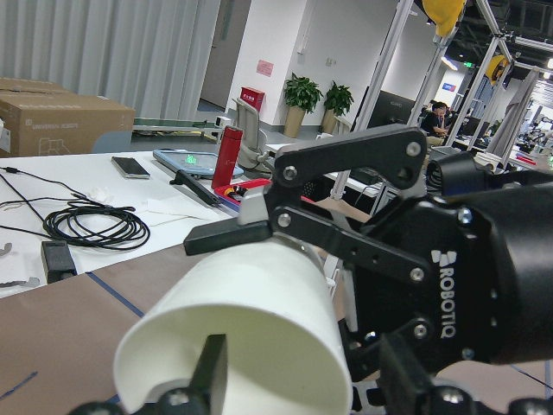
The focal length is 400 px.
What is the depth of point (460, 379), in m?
0.694
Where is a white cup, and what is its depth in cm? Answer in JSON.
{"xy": [260, 293], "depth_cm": 12.7}
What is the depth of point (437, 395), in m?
0.109
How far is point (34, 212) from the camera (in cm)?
93.0
